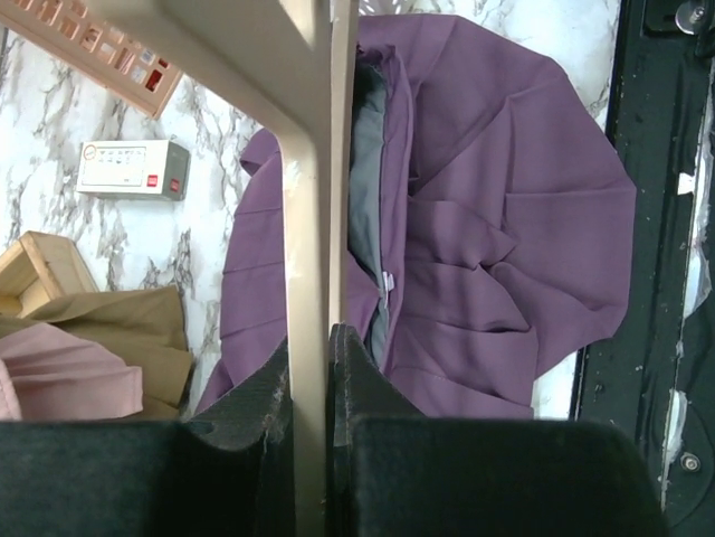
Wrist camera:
(1) Between the spot at pixel (429,279) and the spot at pixel (126,140), which is further from where the shot was taken?
Solution: The spot at pixel (126,140), it's more distant.
(2) I want to know how far the spot at pixel (230,254) is from the camera. Roughly is fine.
Solution: The depth is 41 centimetres.
(3) How far into the scene is the spot at pixel (688,344), counting from the camera? Roughly is fine.
Solution: The camera is 36 centimetres from the spot at pixel (688,344).
(4) i need the depth for the spot at pixel (705,414)
Roughly is fine.
Solution: 35 centimetres.
(5) Is the spot at pixel (515,429) less than 6.7 centimetres away from where the picture was taken? True or false?
Solution: True.
(6) Report the depth value at the spot at pixel (244,314). Roughly is fine.
Solution: 41 centimetres or so.
(7) What distance separates the spot at pixel (126,140) from the spot at pixel (244,314)? Roughly is fine.
Solution: The distance is about 28 centimetres.
